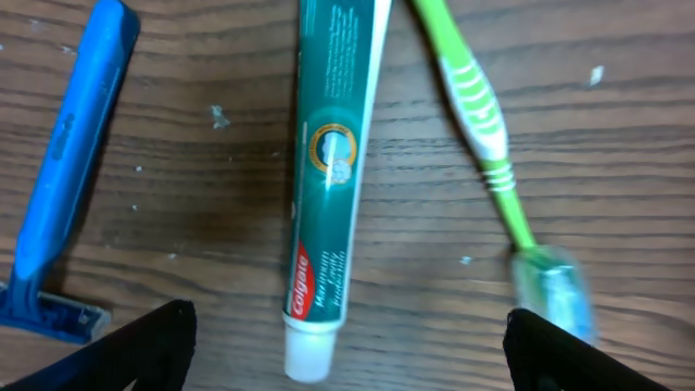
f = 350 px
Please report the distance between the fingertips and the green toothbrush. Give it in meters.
Approximately 0.071 m.
